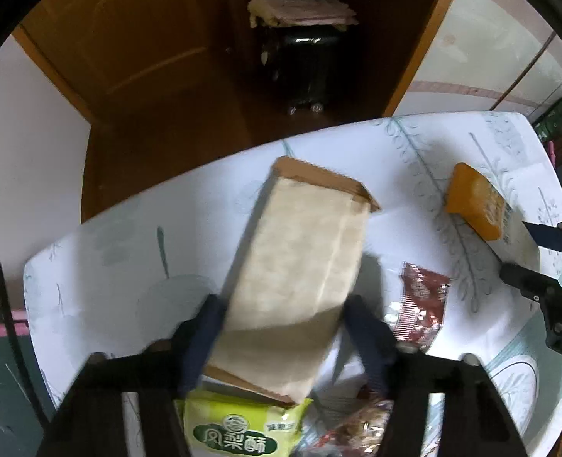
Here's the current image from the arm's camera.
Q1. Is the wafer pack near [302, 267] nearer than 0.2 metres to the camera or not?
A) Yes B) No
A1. A) Yes

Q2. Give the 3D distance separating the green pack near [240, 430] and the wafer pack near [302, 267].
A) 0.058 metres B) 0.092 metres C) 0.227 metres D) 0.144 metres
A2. B) 0.092 metres

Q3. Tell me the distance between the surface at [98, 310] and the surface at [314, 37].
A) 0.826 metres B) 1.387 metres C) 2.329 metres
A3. A) 0.826 metres

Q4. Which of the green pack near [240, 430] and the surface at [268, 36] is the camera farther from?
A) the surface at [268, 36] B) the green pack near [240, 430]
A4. A) the surface at [268, 36]

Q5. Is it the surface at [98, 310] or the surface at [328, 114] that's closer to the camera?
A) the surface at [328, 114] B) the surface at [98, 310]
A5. B) the surface at [98, 310]

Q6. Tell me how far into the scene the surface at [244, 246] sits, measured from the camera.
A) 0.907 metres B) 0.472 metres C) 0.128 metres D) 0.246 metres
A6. C) 0.128 metres

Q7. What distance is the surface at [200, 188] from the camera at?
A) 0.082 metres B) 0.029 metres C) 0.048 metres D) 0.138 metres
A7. D) 0.138 metres

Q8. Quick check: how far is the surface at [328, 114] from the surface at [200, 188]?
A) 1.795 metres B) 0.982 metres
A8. B) 0.982 metres

